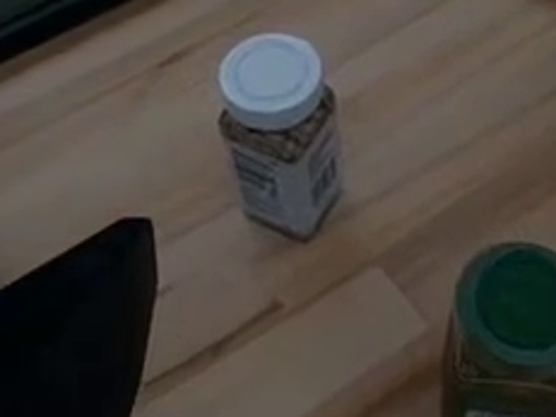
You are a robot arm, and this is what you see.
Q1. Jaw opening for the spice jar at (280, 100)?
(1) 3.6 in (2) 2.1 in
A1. (2) 2.1 in

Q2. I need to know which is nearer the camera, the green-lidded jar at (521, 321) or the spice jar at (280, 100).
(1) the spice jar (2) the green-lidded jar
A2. (2) the green-lidded jar

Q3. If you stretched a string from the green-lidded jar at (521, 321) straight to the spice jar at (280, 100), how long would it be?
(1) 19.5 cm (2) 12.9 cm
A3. (2) 12.9 cm

